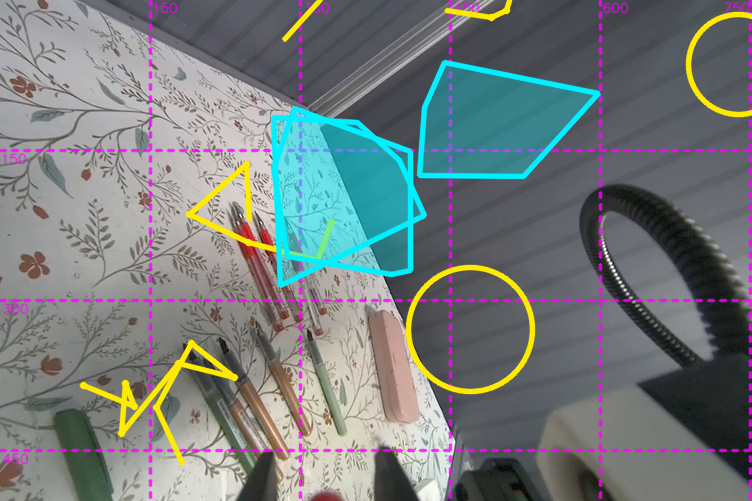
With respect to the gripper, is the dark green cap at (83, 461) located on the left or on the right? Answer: Going by the photo, left.
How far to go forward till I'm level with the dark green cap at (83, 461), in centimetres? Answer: 7.0 cm more.
